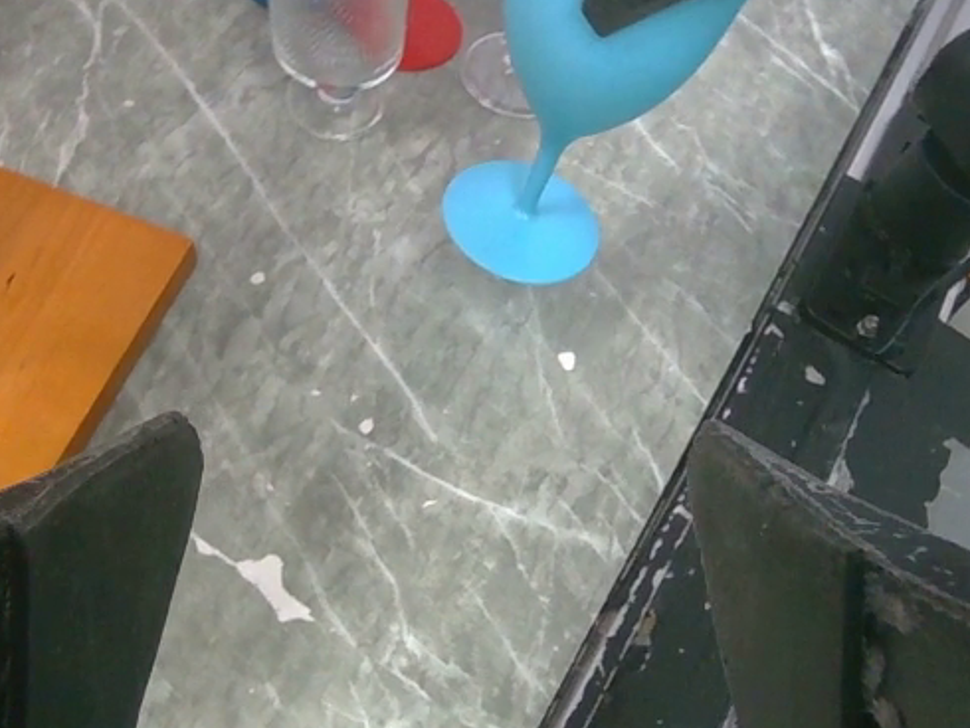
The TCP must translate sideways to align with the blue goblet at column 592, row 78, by 43 mm right.
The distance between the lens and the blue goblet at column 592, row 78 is 287 mm.
